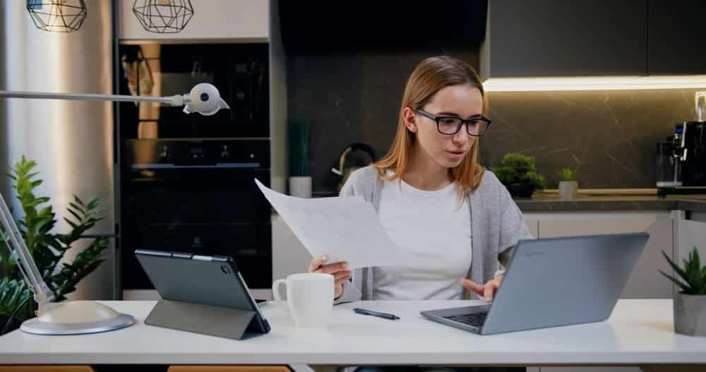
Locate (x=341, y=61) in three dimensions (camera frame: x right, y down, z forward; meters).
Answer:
(-0.06, -0.67, 3.87)

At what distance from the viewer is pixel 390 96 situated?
388 cm

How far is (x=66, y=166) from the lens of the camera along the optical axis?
3.27 meters

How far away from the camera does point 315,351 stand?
1179 mm

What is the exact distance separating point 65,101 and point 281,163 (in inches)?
40.8

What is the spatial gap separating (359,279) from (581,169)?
225 centimetres

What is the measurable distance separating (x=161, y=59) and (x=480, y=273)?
208 cm

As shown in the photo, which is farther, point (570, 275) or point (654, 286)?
point (654, 286)

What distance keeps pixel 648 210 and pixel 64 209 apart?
2606mm

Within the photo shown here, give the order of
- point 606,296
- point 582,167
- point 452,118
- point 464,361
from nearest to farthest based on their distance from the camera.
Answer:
1. point 464,361
2. point 606,296
3. point 452,118
4. point 582,167

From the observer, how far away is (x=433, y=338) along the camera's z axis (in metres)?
1.26

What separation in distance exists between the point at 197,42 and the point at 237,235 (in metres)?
0.93

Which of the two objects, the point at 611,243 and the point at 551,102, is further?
the point at 551,102

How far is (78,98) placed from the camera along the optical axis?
1346 millimetres

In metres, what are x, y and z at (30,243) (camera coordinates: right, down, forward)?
(-1.35, 0.24, 3.02)

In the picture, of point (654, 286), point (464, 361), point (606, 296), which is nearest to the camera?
point (464, 361)

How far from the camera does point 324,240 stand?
1.50m

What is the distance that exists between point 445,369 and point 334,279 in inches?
13.4

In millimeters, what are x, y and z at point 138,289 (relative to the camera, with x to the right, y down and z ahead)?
(-1016, 490, 3396)

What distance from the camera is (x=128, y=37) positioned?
3369mm

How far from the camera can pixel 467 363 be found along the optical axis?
1.16m

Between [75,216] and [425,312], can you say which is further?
[75,216]

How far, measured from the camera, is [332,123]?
388 centimetres
